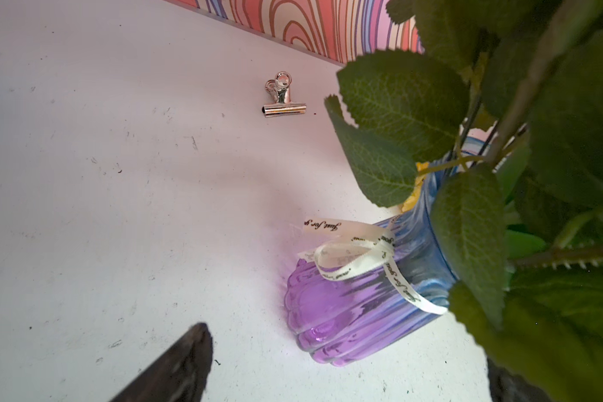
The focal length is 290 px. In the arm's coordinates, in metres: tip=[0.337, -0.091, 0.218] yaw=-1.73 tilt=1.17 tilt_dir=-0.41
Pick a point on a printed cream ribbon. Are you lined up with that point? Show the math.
Printed cream ribbon: pixel (360, 249)
Going straight down, the gripper lands at: (219, 377)
Offset right in the picture ≈ 0.037 m
Offset up in the picture ≈ 0.055 m
Picture right, in the arm's axes = (cos(yaw), sin(yaw)) = (cos(-1.73), sin(-1.73)) = (-0.159, -0.987)
Picture up, in the arm's axes = (-sin(yaw), cos(yaw)) = (0.987, -0.159)
Move = offset right × picture right + offset up × picture up = 0.037 × (-0.159, -0.987) + 0.055 × (0.987, -0.159) = (0.048, -0.045) m
New position = tip + move = (0.337, -0.091) + (0.048, -0.045) = (0.385, -0.136) m
Distance to move = √(0.048² + (-0.045)²) = 0.066 m
Lined up (within 0.02 m)? 0.066 ≥ 0.02, so no
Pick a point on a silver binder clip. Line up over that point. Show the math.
Silver binder clip: pixel (276, 87)
Going straight down, the gripper lands at: (219, 377)
Offset right in the picture ≈ -0.007 m, after correcting for the viewing angle (in raw pixels, the point is right of the landing spot)
Offset up in the picture ≈ 0.317 m
Picture right, in the arm's axes = (cos(yaw), sin(yaw)) = (cos(-1.73), sin(-1.73)) = (-0.159, -0.987)
Picture up, in the arm's axes = (-sin(yaw), cos(yaw)) = (0.987, -0.159)
Move = offset right × picture right + offset up × picture up = -0.007 × (-0.159, -0.987) + 0.317 × (0.987, -0.159) = (0.314, -0.043) m
New position = tip + move = (0.337, -0.091) + (0.314, -0.043) = (0.651, -0.134) m
Distance to move = √(0.314² + (-0.043)²) = 0.317 m
Lined up before moving (within 0.02 m)? 0.317 ≥ 0.02, so no
